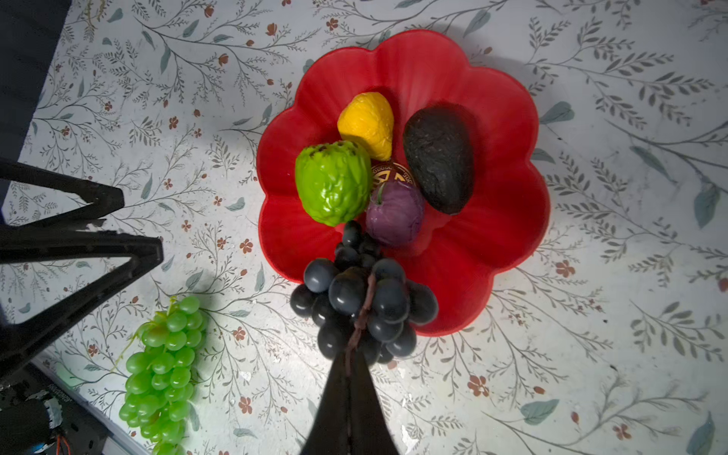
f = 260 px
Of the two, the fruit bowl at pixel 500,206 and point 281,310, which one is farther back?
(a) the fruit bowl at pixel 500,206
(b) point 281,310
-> (b)
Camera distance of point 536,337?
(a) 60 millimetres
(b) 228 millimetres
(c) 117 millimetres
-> (b)
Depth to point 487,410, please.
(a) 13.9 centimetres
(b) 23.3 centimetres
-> (b)
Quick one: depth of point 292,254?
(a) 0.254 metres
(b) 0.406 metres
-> (a)
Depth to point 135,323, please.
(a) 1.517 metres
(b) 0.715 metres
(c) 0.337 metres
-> (c)
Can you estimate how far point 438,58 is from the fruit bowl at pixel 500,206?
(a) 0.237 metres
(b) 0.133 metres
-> (b)
